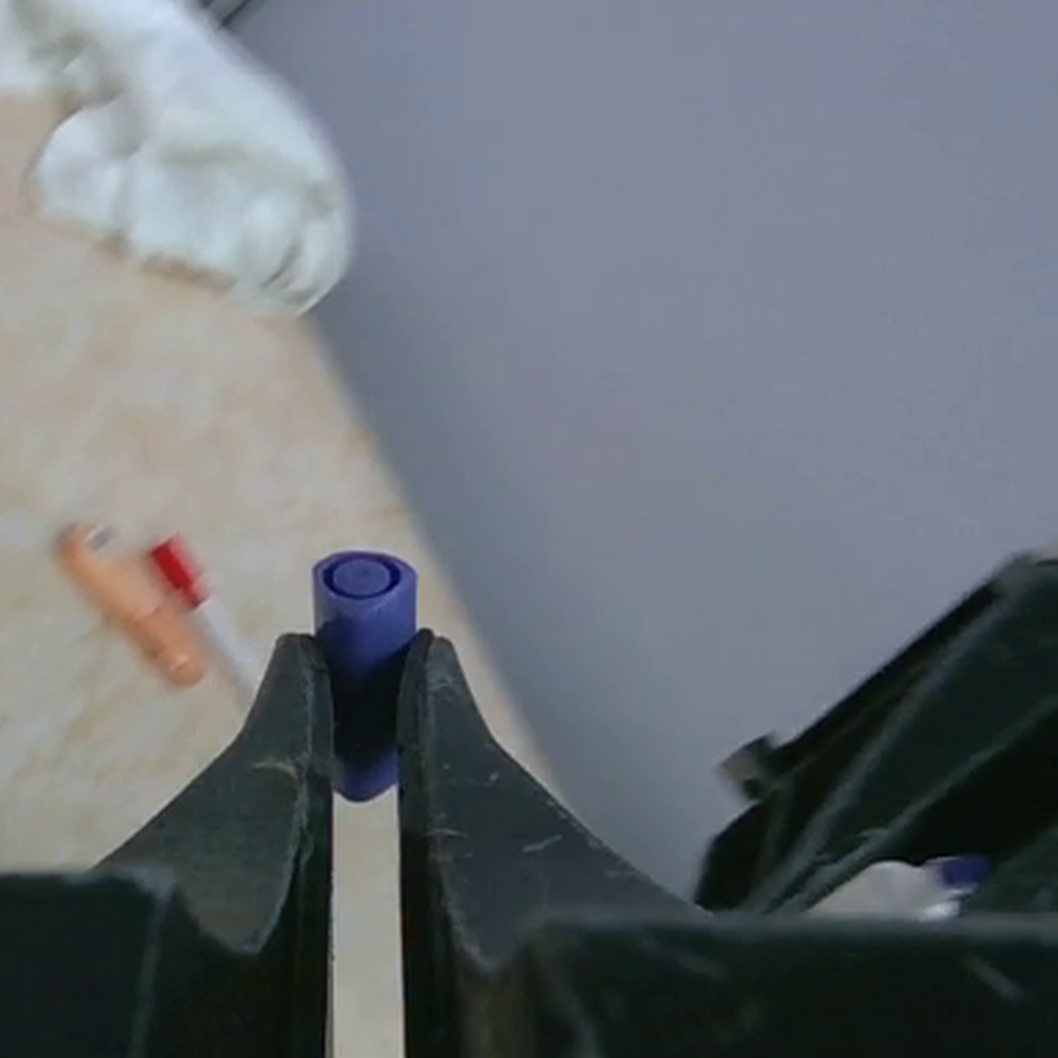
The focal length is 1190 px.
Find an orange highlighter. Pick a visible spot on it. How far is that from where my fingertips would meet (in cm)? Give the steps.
Where the fingertips would meet: pixel (372, 670), depth: about 14.9 cm
Orange highlighter: pixel (114, 582), depth: about 51.5 cm
Forward = object depth - fingertip depth = 51.5 - 14.9 = 36.6 cm
Right of the fingertips: about -11.1 cm
Down from the fingertips: about 1.0 cm
Total distance = sqrt(forward^2 + right^2 + down^2) = sqrt(36.6^2 + (-11.1)^2 + 1.0^2) = 38.3 cm
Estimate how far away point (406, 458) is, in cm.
84.3
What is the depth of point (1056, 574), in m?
0.233
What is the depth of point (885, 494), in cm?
69.0
